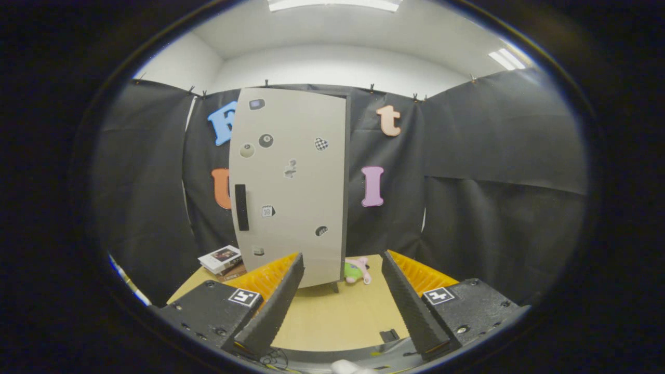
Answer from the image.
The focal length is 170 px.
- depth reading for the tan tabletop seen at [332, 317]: 49.2cm
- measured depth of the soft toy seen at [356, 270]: 74.8cm
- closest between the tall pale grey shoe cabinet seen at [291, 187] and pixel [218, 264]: the tall pale grey shoe cabinet seen at [291, 187]
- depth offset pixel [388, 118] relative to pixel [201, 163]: 23.2cm
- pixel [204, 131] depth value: 90.9cm
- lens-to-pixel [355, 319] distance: 47.5cm
